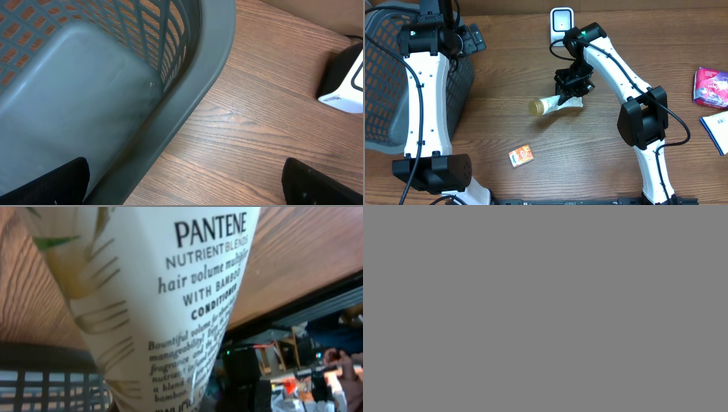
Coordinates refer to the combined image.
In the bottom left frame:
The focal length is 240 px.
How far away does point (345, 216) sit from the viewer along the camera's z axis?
20.6 cm

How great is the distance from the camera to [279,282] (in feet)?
0.993

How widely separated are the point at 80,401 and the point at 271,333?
13.22 inches

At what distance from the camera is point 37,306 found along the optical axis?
267 millimetres

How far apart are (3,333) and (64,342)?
9.0 centimetres

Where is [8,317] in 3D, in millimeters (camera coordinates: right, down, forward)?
(-214, 10, 282)

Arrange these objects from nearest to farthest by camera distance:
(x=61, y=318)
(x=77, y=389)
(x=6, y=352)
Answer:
1. (x=61, y=318)
2. (x=6, y=352)
3. (x=77, y=389)

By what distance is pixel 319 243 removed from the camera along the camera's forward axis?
0.237 meters

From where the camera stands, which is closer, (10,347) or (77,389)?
(10,347)

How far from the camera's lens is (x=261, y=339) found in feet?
1.410

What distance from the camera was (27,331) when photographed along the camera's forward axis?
1.078ft

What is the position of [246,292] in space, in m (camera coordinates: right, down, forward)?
(0.081, -0.022, 0.314)

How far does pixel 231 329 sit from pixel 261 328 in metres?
0.054

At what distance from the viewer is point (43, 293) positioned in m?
0.244

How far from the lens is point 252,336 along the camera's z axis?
1.380 ft

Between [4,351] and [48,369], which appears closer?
[4,351]

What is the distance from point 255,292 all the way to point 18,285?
0.271 meters
